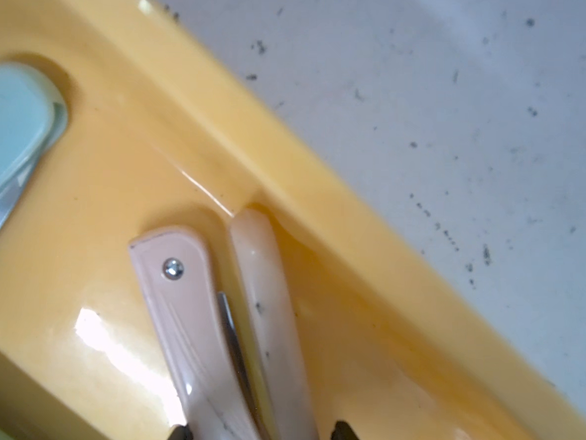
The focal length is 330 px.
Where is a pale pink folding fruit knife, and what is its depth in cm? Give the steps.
Pixel: (197, 334)
Edges: (180, 400), (239, 380)
Size in pixels = sqrt((239 - 180)^2 + (400 - 380)^2) = 62 px
True size: about 1.7 cm
Distance = focal length * true size / size in pixels = 330 * 1.7 / 62 = 9.0 cm
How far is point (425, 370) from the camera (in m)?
0.11
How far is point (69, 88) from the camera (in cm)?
9.2
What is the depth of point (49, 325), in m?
0.10
